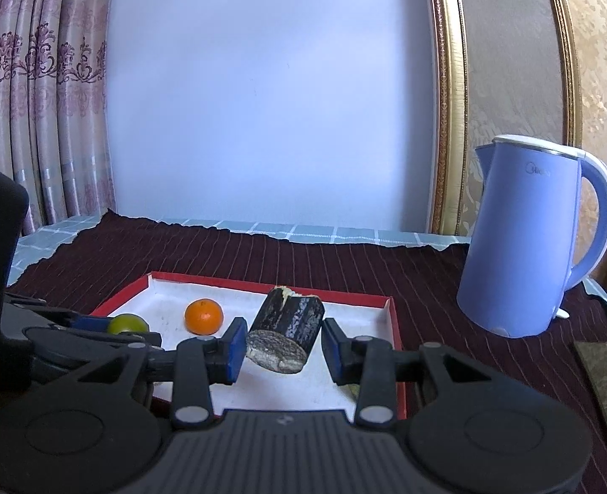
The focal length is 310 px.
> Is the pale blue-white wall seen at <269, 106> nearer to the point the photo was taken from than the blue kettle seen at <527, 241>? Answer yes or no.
No.
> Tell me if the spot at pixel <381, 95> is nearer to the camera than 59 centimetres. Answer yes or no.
No.
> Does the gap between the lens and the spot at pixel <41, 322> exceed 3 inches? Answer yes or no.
Yes.
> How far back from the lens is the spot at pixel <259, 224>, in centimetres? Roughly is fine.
I'd estimate 71 centimetres.
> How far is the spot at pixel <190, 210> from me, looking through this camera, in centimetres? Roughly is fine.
Roughly 106 centimetres from the viewpoint.
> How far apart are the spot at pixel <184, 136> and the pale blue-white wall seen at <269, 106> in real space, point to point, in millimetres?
328 millimetres or so.
